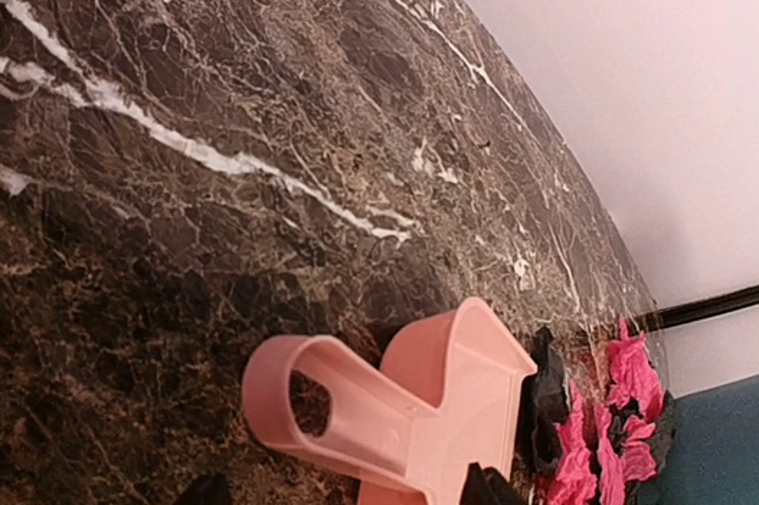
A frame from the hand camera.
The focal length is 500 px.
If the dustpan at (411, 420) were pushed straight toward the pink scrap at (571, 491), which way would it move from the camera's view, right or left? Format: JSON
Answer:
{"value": "right"}
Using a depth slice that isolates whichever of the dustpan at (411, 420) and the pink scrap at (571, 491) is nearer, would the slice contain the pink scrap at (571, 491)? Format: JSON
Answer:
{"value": "no"}
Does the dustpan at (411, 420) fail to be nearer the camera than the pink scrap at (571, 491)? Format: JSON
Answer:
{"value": "no"}
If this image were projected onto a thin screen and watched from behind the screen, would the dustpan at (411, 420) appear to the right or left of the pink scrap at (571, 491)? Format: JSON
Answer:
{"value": "right"}
